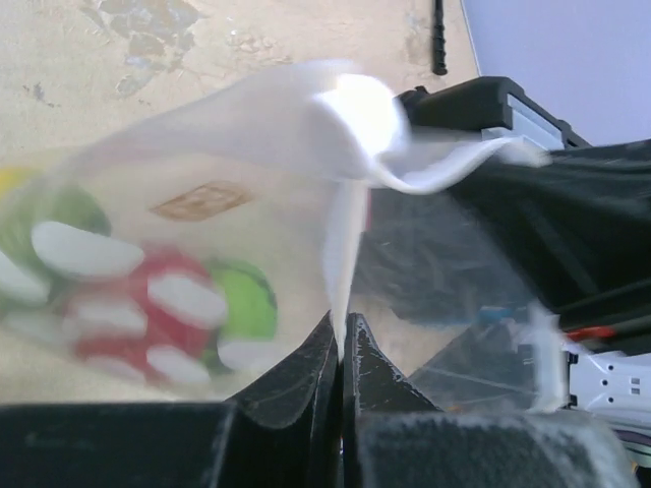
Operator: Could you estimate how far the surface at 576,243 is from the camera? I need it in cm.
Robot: Approximately 16.1 cm
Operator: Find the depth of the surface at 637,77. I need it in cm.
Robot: Approximately 60.3 cm
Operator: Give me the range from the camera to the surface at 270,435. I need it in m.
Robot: Approximately 0.041 m
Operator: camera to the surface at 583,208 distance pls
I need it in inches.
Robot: Approximately 5.8 in
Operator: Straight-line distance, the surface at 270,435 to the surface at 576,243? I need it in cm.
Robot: Approximately 15.8 cm
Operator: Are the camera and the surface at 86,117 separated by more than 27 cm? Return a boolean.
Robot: True
